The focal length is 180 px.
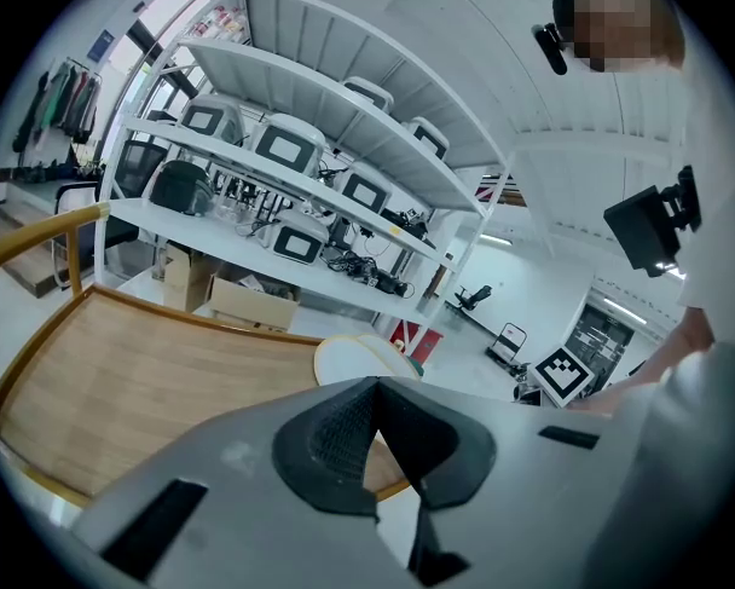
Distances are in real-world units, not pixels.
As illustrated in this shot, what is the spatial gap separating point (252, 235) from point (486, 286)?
15.840ft

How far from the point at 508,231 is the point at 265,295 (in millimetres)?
5365

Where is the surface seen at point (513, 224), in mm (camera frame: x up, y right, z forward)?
(1661, 3461, 3455)

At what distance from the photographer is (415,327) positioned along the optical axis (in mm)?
1393

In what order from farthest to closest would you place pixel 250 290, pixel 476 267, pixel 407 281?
pixel 476 267
pixel 407 281
pixel 250 290

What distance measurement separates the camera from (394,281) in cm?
138.5

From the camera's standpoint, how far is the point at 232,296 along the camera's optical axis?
2.431 ft

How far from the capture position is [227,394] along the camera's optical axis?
192 millimetres

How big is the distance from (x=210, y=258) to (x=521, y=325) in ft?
17.300

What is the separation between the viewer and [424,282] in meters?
1.637

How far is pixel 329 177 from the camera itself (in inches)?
34.36

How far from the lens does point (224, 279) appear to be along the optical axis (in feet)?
2.297

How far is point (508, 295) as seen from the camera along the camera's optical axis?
3.910m

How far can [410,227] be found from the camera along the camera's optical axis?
111.3 cm

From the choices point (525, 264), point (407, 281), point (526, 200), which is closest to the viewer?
point (407, 281)

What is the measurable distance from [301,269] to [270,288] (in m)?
0.256

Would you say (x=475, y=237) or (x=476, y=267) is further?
(x=476, y=267)

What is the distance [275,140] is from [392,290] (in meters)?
1.177

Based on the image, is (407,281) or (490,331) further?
(490,331)

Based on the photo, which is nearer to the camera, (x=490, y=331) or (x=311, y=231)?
(x=311, y=231)

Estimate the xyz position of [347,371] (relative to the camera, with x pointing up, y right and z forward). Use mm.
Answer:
(-125, -33, 282)

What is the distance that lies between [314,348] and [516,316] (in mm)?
4961

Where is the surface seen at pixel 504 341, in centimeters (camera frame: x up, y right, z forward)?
(-99.4, 280.3, 315.6)
